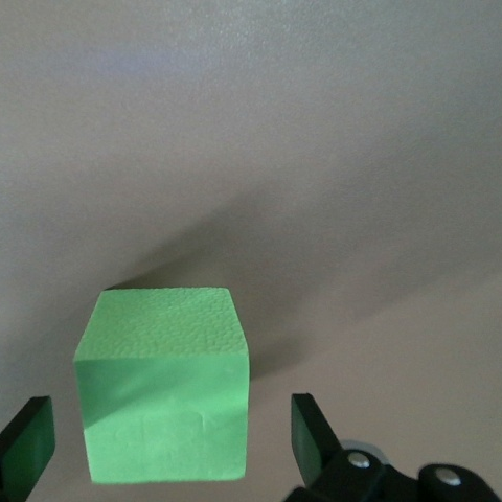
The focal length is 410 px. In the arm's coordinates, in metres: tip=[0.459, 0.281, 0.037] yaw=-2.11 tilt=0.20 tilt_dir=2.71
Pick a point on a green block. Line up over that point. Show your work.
Green block: pixel (163, 385)
Going straight down, the gripper lands at: (173, 399)
Gap right in the picture ~ -0.001 m
Gap up in the picture ~ 0.024 m
Picture right, in the arm's axes = (cos(yaw), sin(yaw)) = (cos(-2.11), sin(-2.11)) = (-0.513, -0.858)
Picture up, in the arm's axes = (-sin(yaw), cos(yaw)) = (0.858, -0.513)
Move = gap right * picture right + gap up * picture up = -0.001 * (-0.513, -0.858) + 0.024 * (0.858, -0.513) = (0.021, -0.011) m
Goal = tip + move = (0.459, 0.281) + (0.021, -0.011) = (0.480, 0.270) m
Length of the move = sqrt(0.021**2 + (-0.011)**2) = 0.024 m
Lined up already (within 0.02 m)? 0.024 >= 0.02, so no
